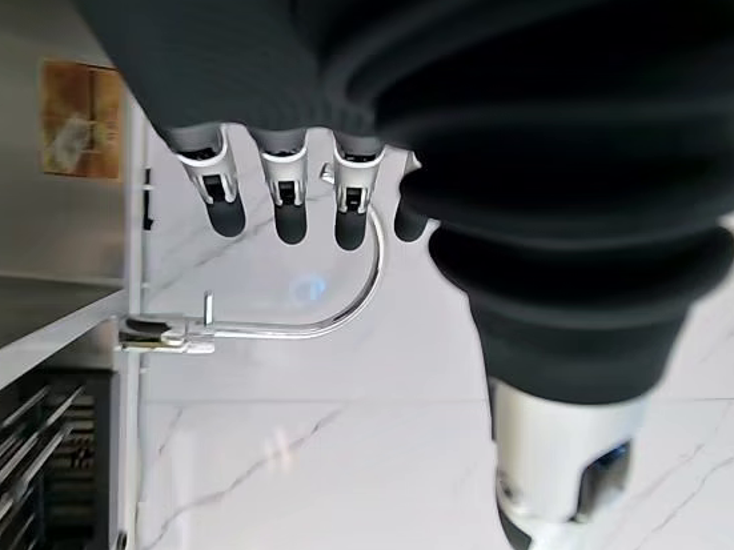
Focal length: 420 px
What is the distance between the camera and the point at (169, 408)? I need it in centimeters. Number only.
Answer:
57.1
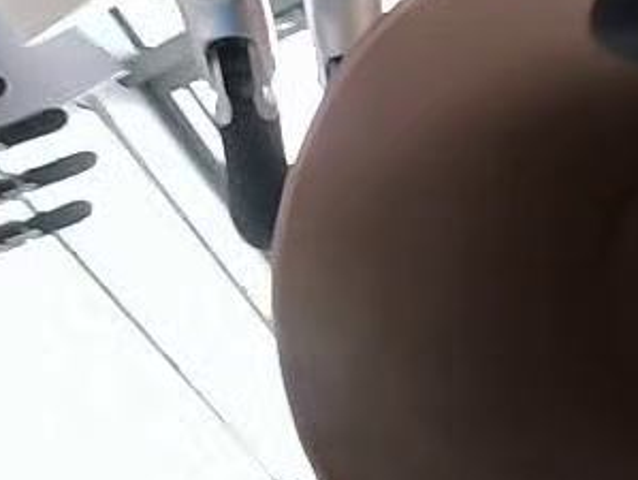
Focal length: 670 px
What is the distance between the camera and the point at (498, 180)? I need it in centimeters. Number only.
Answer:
12.5
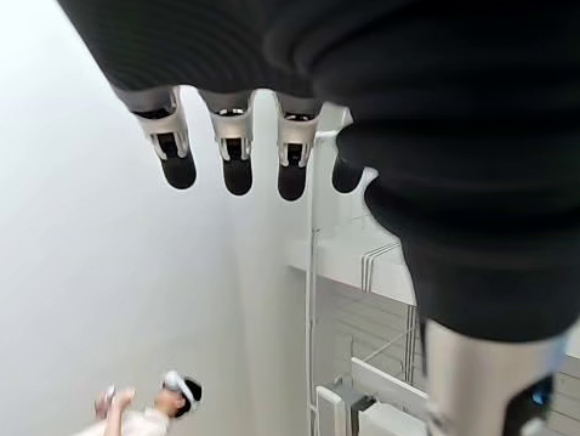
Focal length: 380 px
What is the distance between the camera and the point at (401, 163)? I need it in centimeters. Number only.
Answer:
5.6
